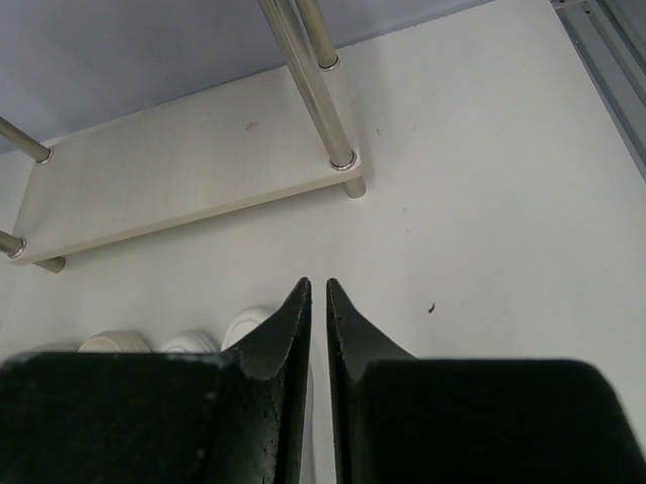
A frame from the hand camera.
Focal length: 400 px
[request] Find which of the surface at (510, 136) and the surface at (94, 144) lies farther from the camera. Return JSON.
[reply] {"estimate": "surface at (94, 144)"}
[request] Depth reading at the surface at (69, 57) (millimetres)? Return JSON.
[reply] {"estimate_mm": 622}
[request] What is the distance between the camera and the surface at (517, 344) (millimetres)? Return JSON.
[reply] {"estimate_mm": 365}
